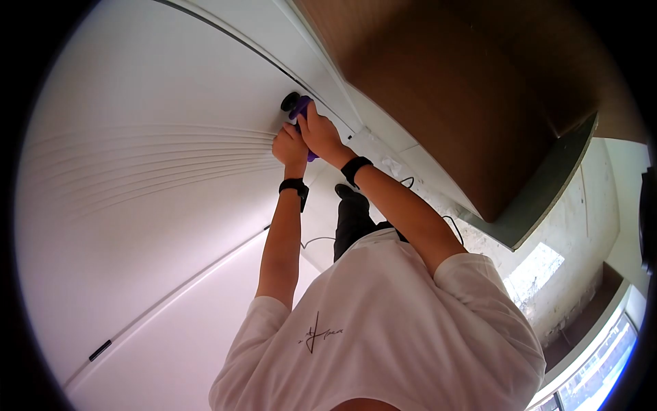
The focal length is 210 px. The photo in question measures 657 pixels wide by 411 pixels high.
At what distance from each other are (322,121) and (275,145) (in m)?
0.128

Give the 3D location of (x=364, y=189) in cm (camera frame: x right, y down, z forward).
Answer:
(5.6, -6.0, 40.2)

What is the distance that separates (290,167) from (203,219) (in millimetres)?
425

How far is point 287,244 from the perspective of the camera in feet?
1.346

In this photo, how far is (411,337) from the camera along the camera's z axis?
197 mm

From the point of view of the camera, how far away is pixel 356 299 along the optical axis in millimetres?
293

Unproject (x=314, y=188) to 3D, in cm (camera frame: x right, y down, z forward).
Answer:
(-15.4, -23.0, 152.9)

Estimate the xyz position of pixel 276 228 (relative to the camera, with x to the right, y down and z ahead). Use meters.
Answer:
(-0.121, 0.017, 0.425)

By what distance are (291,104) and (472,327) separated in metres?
0.516

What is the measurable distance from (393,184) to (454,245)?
0.530 feet

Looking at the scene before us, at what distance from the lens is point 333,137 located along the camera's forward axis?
1.394ft

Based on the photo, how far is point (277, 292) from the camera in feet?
1.161

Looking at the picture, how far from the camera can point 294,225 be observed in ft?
1.442

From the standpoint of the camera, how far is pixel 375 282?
32.0cm

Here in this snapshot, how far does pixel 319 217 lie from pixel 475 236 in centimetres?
119.5

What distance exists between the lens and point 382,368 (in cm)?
16.9

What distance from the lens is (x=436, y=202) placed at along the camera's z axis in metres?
1.315

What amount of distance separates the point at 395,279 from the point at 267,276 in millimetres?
229
